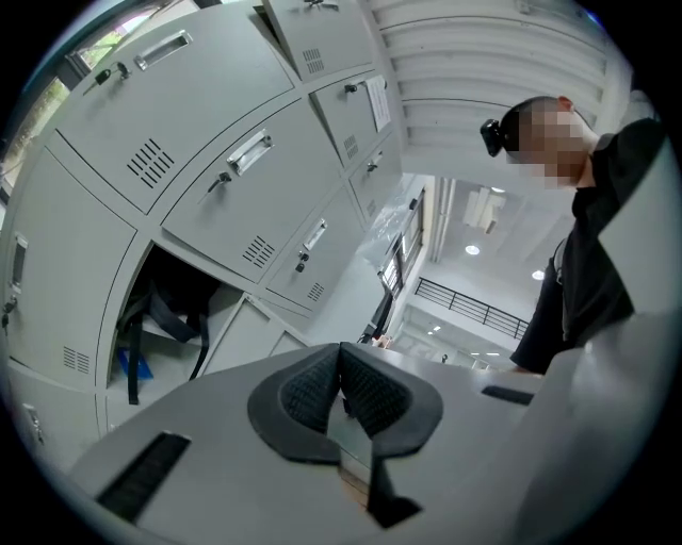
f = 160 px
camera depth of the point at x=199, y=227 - 0.8 feet.
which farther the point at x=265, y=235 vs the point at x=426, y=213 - The point at x=426, y=213.
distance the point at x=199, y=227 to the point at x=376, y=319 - 7.2 feet.
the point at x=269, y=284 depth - 1.4 feet.
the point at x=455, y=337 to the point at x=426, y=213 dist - 15.2 feet.
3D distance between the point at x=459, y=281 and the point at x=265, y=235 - 22.9 feet.
